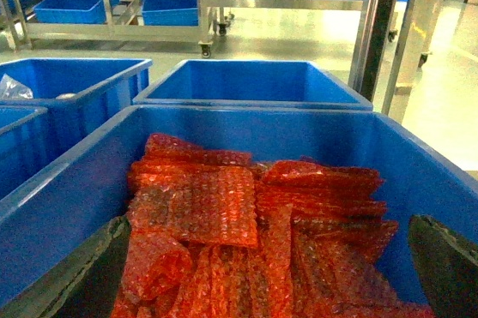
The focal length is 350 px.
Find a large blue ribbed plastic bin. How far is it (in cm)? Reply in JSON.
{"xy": [214, 83], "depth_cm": 92.5}
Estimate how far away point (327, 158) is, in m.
0.500
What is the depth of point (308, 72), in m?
0.891
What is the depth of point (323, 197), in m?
0.392
